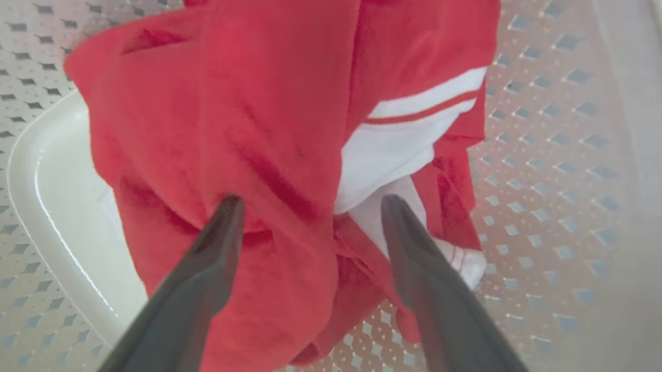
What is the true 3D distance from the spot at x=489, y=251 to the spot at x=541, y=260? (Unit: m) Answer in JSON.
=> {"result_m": 0.033}
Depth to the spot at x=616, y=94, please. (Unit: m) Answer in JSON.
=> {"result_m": 0.127}
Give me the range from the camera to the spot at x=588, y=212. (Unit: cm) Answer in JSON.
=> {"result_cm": 15.4}
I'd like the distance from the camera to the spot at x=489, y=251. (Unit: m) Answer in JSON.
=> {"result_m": 0.206}
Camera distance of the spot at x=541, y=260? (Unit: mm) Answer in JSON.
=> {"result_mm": 176}
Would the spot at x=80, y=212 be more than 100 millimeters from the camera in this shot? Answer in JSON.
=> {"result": true}
